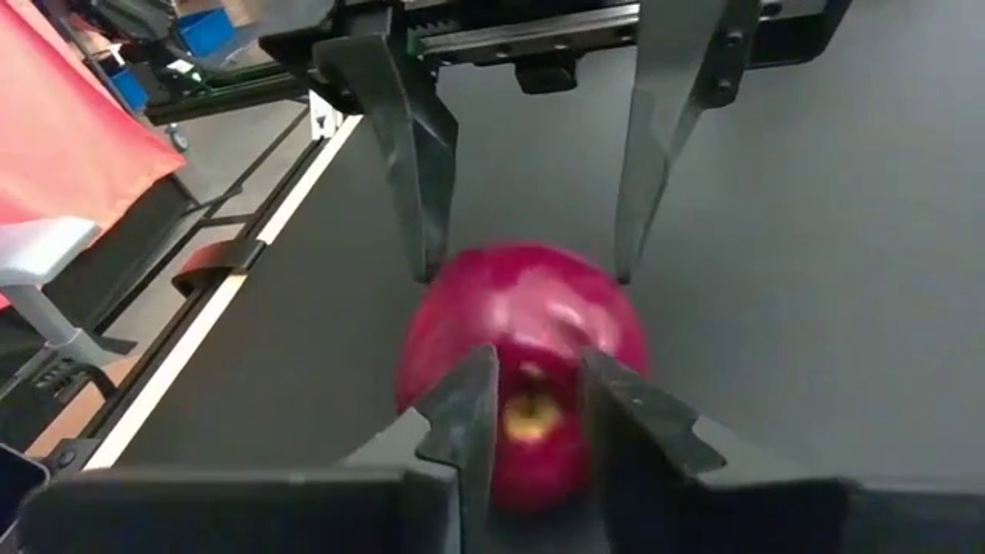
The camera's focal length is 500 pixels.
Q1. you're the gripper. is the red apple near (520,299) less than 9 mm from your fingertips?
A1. No.

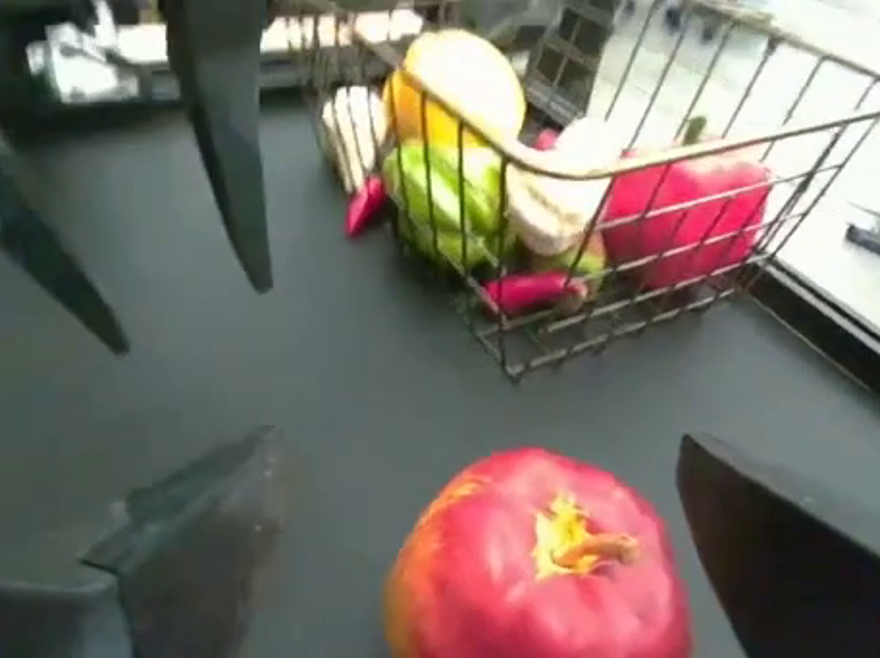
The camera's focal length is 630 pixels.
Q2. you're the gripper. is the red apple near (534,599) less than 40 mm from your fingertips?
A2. No.

